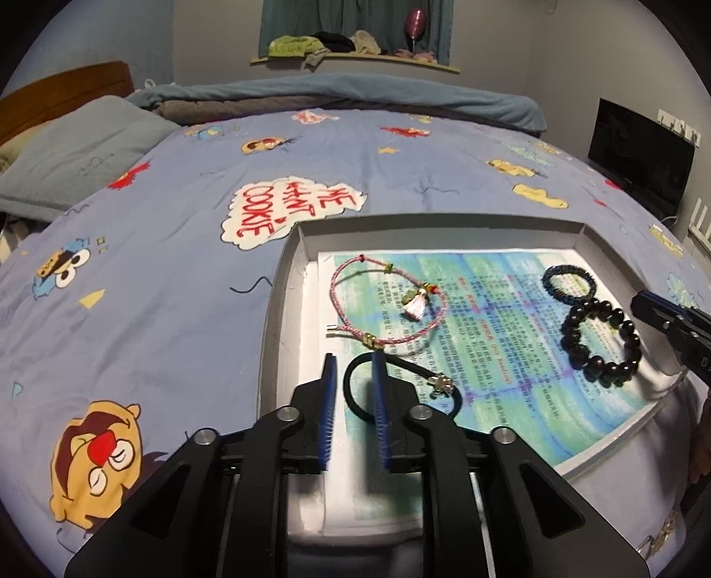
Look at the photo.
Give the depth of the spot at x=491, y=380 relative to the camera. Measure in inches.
about 5.3in

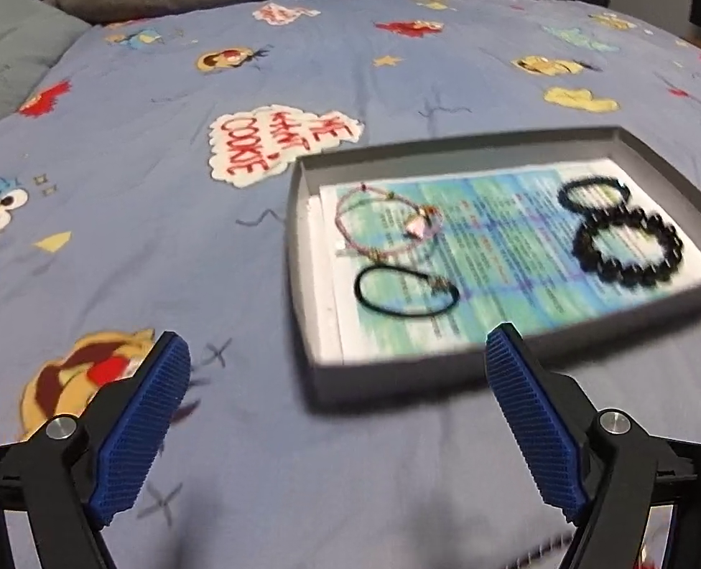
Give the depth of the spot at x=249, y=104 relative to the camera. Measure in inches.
about 18.1in

